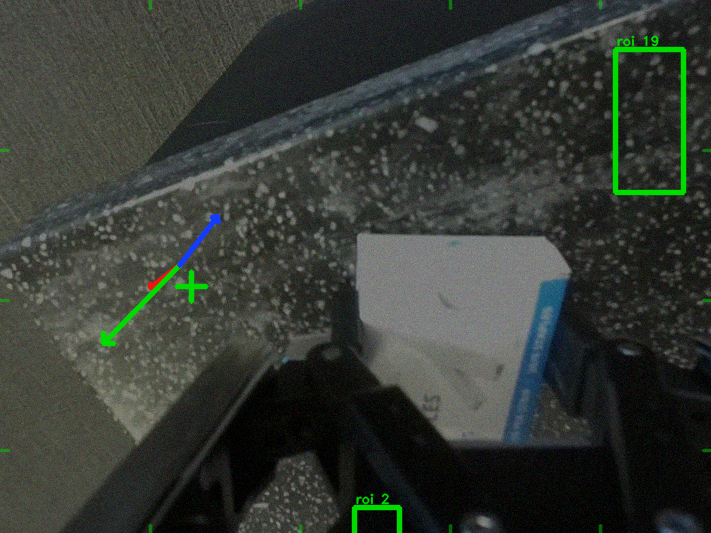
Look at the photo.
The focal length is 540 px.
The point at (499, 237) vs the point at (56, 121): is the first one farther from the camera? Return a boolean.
false
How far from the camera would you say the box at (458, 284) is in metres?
0.152 metres
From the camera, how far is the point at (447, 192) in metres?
0.164 metres
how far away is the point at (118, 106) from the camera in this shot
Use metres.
0.967 metres
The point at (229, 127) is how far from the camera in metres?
0.270 metres
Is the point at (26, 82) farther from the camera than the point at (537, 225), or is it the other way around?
the point at (26, 82)
